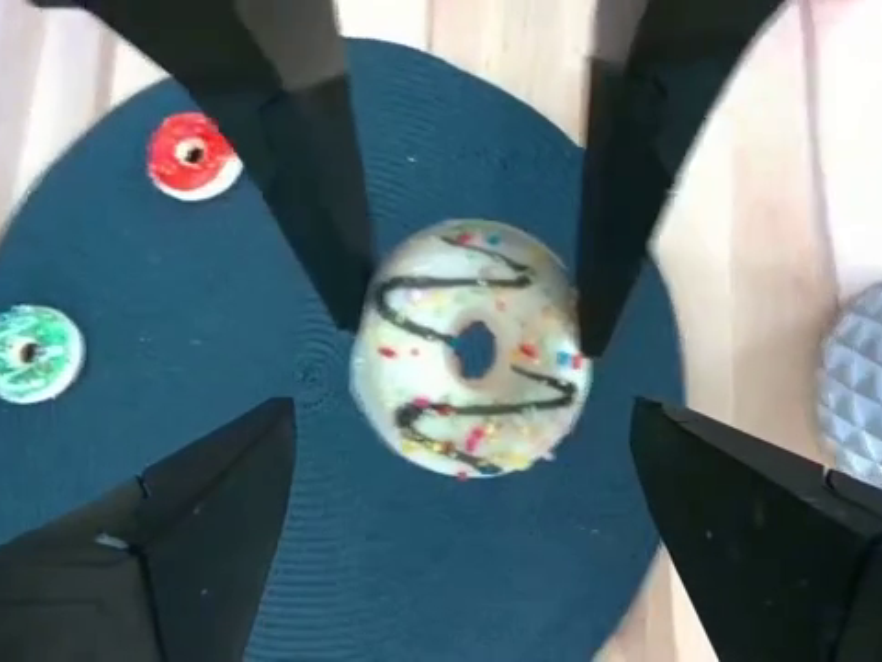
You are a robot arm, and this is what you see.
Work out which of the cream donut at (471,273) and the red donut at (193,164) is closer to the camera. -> The cream donut.
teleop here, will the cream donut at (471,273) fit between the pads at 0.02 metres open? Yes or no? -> No
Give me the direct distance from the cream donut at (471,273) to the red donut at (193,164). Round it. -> Just about 26 centimetres.
